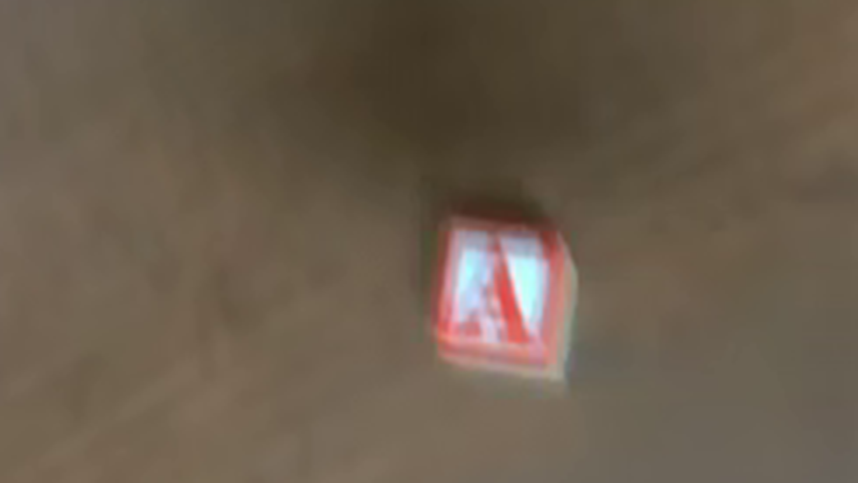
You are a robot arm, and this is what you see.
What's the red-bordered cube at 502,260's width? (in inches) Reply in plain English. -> Best guess: 1.3 inches.
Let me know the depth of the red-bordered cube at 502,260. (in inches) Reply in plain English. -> 11.0 inches, roughly.
